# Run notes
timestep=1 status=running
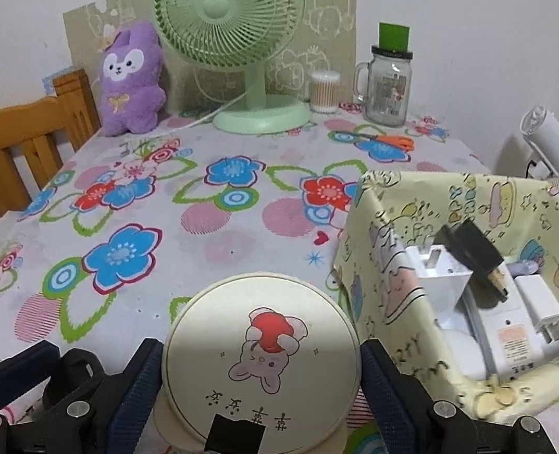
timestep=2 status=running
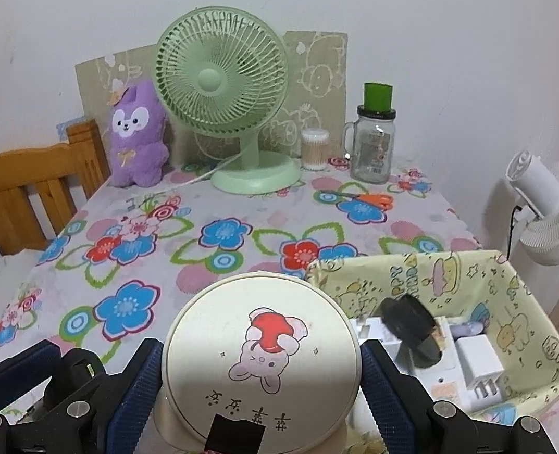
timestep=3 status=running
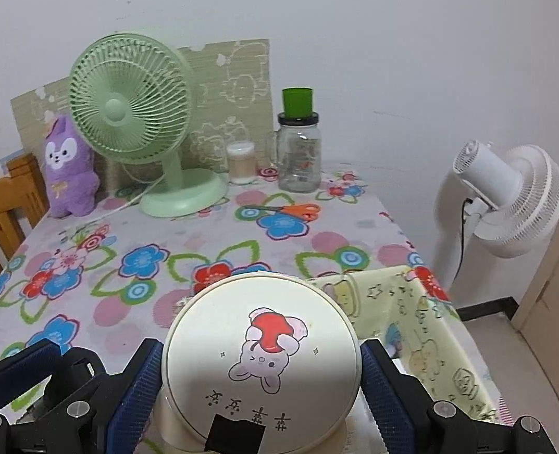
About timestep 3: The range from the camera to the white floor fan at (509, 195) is 577 millimetres.
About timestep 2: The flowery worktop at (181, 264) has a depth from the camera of 402 millimetres.
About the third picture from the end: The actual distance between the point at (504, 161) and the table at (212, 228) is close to 827 millimetres.
